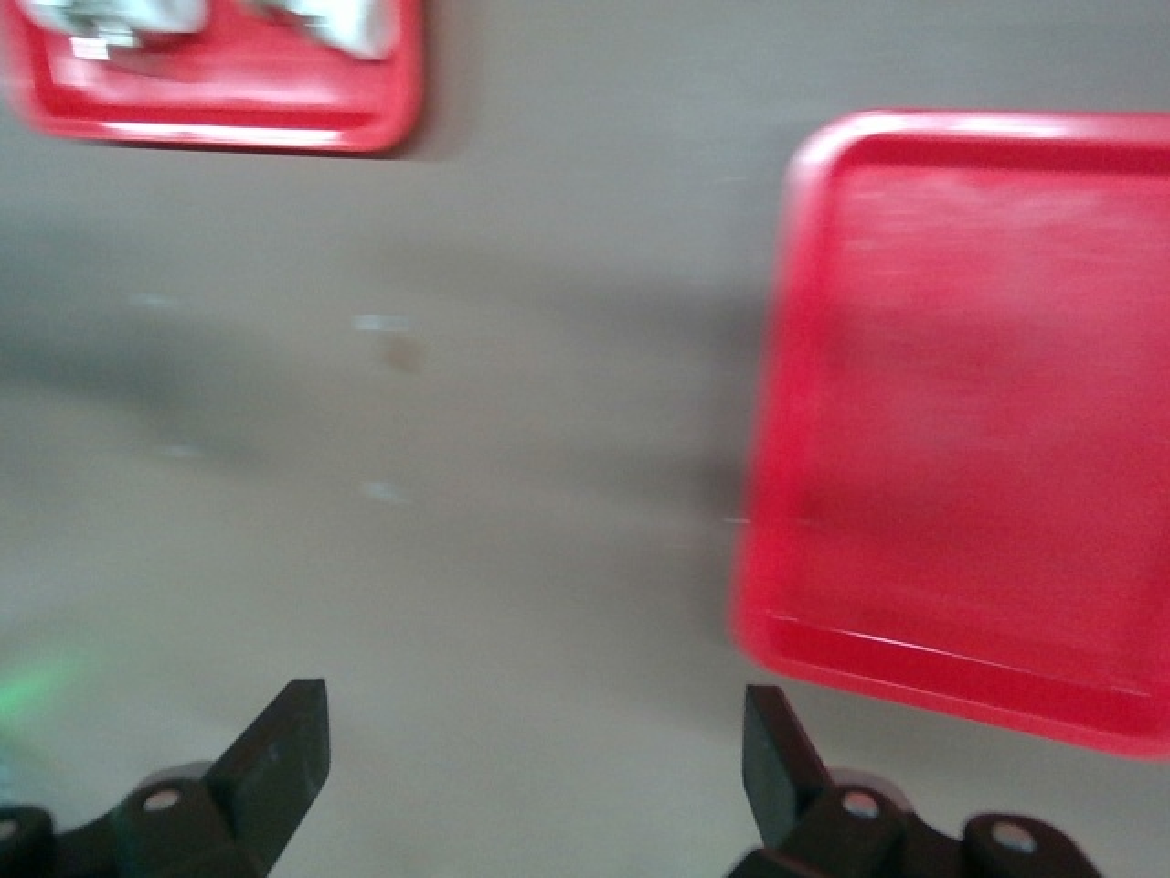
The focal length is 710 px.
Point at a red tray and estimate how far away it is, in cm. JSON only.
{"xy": [978, 421], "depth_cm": 39.6}
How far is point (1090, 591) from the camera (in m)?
0.404
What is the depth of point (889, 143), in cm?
35.2
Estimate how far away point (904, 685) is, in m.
0.427
